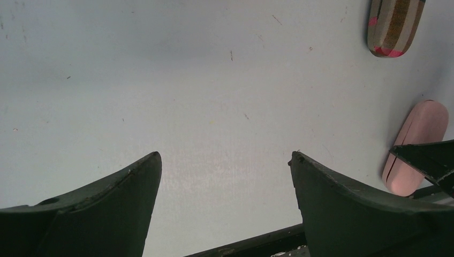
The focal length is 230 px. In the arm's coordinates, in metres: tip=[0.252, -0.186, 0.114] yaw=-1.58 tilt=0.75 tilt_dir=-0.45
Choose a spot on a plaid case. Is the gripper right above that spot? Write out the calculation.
Plaid case: at (394, 17)
Going straight down, the gripper lands at: (189, 126)
Error right in the picture ≈ 0.243 m
Error up in the picture ≈ 0.120 m
Picture right, in the arm's axes = (cos(yaw), sin(yaw)) = (cos(-1.58), sin(-1.58)) = (-0.009, -1.000)
Picture up, in the arm's axes = (-sin(yaw), cos(yaw)) = (1.000, -0.009)
Move = error right × picture right + error up × picture up = 0.243 × (-0.009, -1.000) + 0.120 × (1.000, -0.009) = (0.118, -0.244) m
Goal = tip + move = (0.252, -0.186) + (0.118, -0.244) = (0.370, -0.430) m
Length of the move = √(0.118² + (-0.244)²) = 0.271 m
Lined up (within 0.02 m)? 0.271 ≥ 0.02, so no
